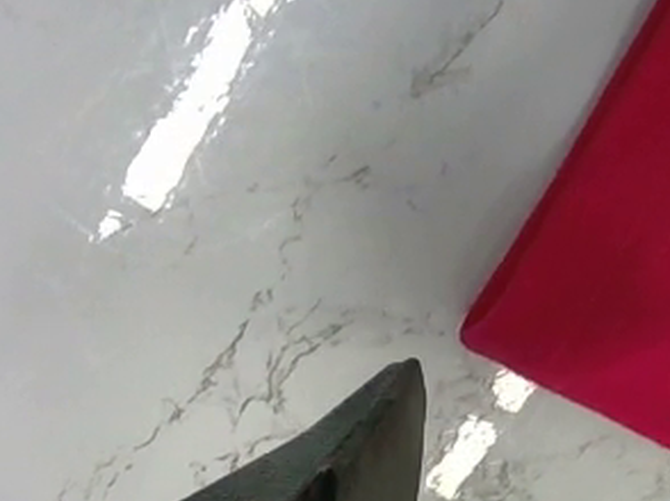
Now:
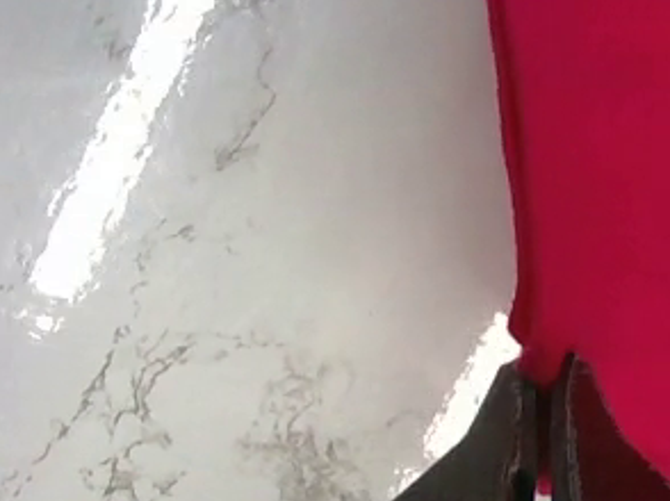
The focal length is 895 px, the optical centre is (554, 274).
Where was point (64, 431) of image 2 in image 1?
[177, 414]
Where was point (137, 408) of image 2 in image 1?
[270, 396]
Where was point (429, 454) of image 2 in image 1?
[624, 491]
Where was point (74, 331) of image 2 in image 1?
[202, 289]
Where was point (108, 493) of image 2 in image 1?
hidden
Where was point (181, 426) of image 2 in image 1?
hidden
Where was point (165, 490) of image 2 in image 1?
hidden
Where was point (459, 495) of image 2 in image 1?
on the gripper
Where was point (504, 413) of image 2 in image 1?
on the gripper
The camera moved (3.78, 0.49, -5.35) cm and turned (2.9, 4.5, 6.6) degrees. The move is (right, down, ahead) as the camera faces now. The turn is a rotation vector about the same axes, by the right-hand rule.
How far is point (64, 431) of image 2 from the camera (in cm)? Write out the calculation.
Same point in image 1: (177, 414)
Lens distortion: small
Corrected for the turn = (177, 414) rotated by (-2.9, -4.5, -6.6) degrees = (109, 516)
Parallax in y = 516 − 431 = 85 px
Pixels from centre = 516 − 274 = 242 px
Depth = (focal length × move down − pixels from centre × move ahead) ÷ parallax = (895 × 0.49 − 242 × (-5.35)) ÷ 85 = (438.55 − (-1294.7)) ÷ 85 = 1733.25 ÷ 85 = 20.4 cm
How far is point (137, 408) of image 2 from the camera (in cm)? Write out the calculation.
Same point in image 1: (270, 396)
Lens distortion: small
Corrected for the turn = (270, 396) rotated by (-2.9, -4.5, -6.6) degrees = (207, 484)
Parallax in y = 484 − 408 = 76 px
Pixels from centre = 484 − 274 = 210 px
Depth = (focal length × move down − pixels from centre × move ahead) ÷ parallax = (895 × 0.49 − 210 × (-5.35)) ÷ 76 = (438.55 − (-1123.5)) ÷ 76 = 1562.05 ÷ 76 = 20.6 cm
